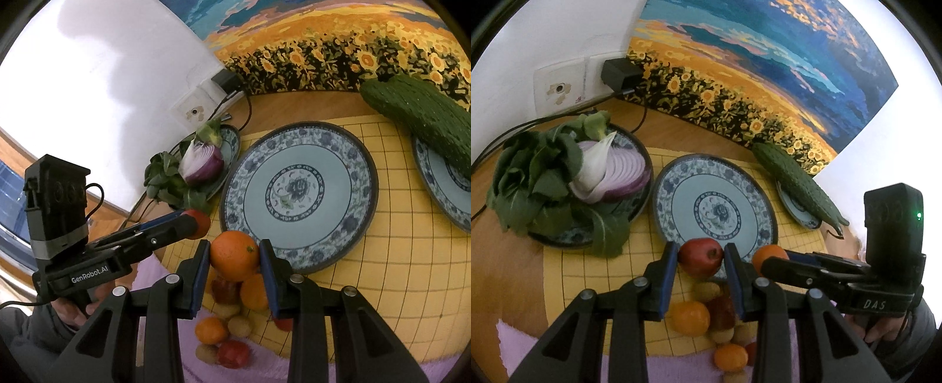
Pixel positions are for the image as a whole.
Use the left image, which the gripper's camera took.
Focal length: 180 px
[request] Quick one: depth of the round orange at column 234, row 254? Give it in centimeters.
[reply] around 10.4 centimeters
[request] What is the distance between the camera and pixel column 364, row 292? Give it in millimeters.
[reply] around 103 millimeters
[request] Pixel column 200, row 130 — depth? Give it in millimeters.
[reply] around 294 millimeters
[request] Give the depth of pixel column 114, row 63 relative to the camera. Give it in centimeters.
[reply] around 23.1 centimeters
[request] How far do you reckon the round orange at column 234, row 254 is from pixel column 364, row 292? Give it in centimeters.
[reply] around 11.2 centimeters
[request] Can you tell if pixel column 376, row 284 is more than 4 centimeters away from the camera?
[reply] yes
